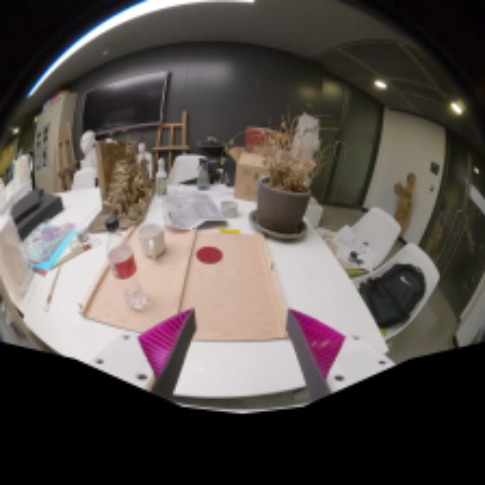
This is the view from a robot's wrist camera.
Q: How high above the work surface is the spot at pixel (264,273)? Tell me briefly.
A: The spot at pixel (264,273) is 0.0cm above the work surface.
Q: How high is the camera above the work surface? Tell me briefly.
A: The lens's height over the work surface is 40.6cm.
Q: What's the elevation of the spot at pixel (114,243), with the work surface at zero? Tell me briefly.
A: The spot at pixel (114,243) is 20.3cm above the work surface.
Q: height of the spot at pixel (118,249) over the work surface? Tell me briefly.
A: Measured up from the work surface, the spot at pixel (118,249) is at 19.1cm.
